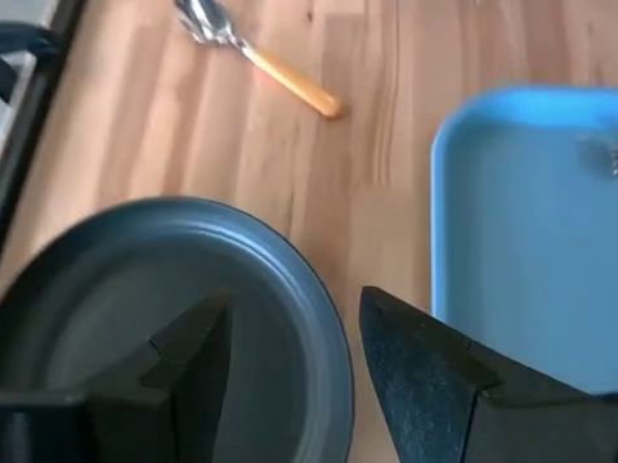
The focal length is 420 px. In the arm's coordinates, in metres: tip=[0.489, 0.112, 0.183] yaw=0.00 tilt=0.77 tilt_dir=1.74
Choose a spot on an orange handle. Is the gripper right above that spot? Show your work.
Orange handle: pixel (321, 100)
Spot straight below the gripper: (323, 369)
Offset right in the picture ≈ 0.010 m
Offset up in the picture ≈ 0.214 m
Picture right, in the arm's axes = (cos(yaw), sin(yaw)) = (cos(0.00), sin(0.00)) = (1.000, 0.000)
Picture up, in the arm's axes = (-sin(yaw), cos(yaw)) = (0.000, 1.000)
Move = offset right × picture right + offset up × picture up = 0.010 × (1.000, 0.000) + 0.214 × (0.000, 1.000) = (0.010, 0.214) m
Goal = tip + move = (0.489, 0.112) + (0.010, 0.214) = (0.499, 0.326) m
Distance to move = √(0.010² + 0.214²) = 0.214 m
Lined up (within 0.02 m)? 0.214 ≥ 0.02, so no
